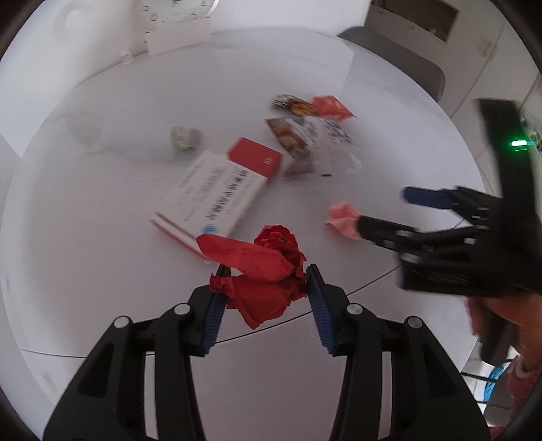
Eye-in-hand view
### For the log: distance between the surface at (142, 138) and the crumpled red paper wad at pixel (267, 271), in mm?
Close to 289 mm.

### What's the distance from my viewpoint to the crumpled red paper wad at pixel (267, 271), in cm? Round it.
10 cm.

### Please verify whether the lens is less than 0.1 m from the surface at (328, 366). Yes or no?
No

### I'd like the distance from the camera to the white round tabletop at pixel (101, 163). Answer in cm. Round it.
Approximately 24 cm.

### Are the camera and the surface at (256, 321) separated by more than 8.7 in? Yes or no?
No

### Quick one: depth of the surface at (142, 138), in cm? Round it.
Close to 26 cm.

